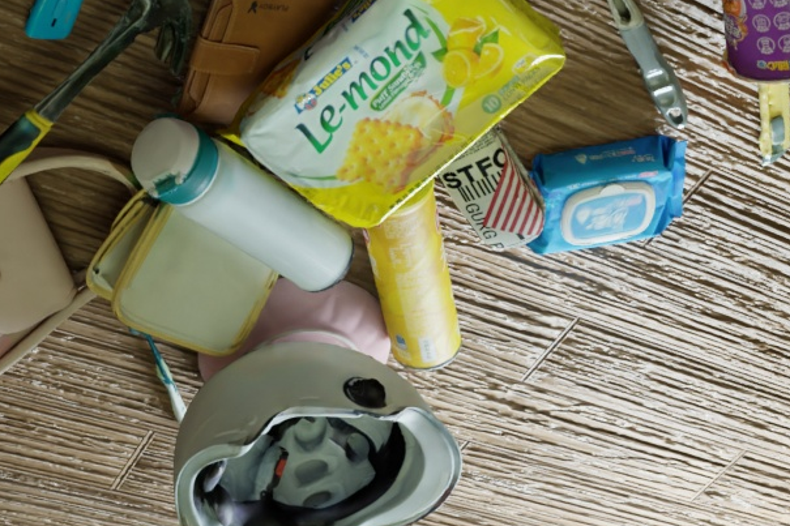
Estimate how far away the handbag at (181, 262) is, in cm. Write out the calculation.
Edge pixels: (105, 237), (250, 331)
Physical size across the line of sight ≈ 14.8 cm
Size in pixels = sqrt((250 - 105)^2 + (331 - 237)^2) = 173 px
Focal length ≈ 1200 px
Distance = focal length * physical size / size in pixels = 1200 * 14.8 / 173 = 102.7 cm
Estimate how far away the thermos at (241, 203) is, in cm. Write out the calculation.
Edge pixels: (137, 136), (349, 267)
Physical size across the line of sight ≈ 20.1 cm
Size in pixels = sqrt((349 - 137)^2 + (267 - 136)^2) = 249 px
Distance = focal length * physical size / size in pixels = 1200 * 20.1 / 249 = 96.9 cm
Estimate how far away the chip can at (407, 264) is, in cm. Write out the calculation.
Edge pixels: (401, 207), (433, 369)
Physical size across the line of sight ≈ 14.9 cm
Size in pixels = sqrt((433 - 401)^2 + (369 - 207)^2) = 165 px
Distance = focal length * physical size / size in pixels = 1200 * 14.9 / 165 = 108.4 cm
